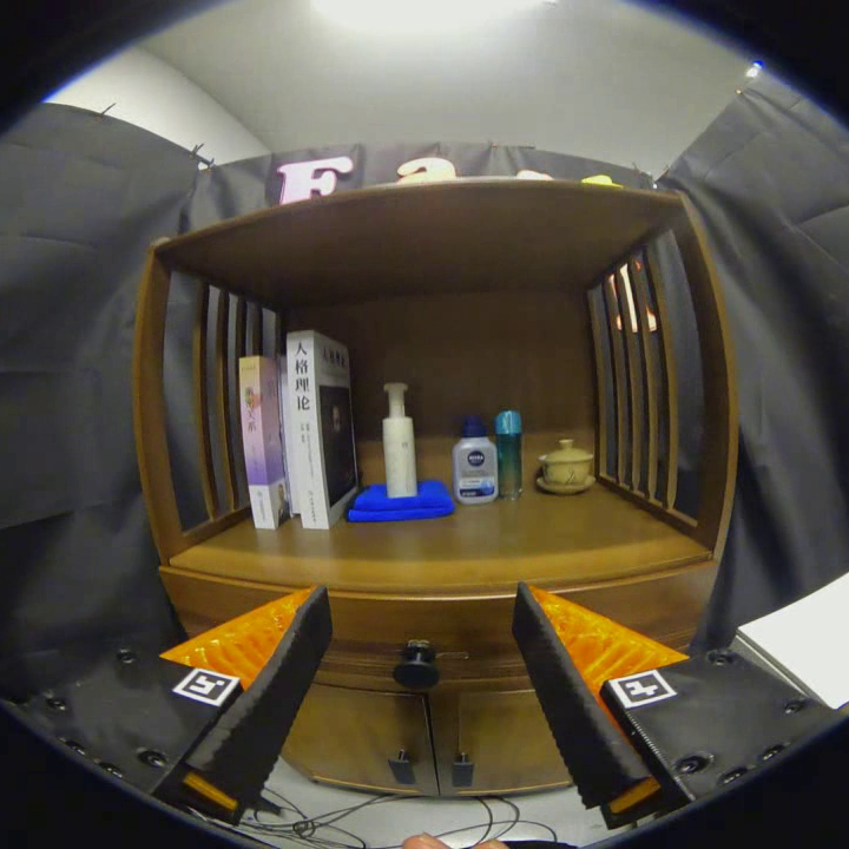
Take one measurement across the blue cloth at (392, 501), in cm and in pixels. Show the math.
Physical size ~ 12.1 cm
Edge pixels: (353, 505), (449, 497)
Apparent size = sqrt((449 - 353)**2 + (505 - 497)**2) = 96 px
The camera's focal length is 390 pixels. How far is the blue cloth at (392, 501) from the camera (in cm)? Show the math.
Depth = focal length * physical size / apparent size = 390 * 12.1 / 96 = 49.2 cm
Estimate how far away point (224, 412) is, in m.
0.44
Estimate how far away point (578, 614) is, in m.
0.11
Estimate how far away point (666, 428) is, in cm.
36.7
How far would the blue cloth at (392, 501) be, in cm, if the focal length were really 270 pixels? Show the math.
Depth = focal length * physical size / apparent size = 270 * 12.1 / 96 = 34.0 cm
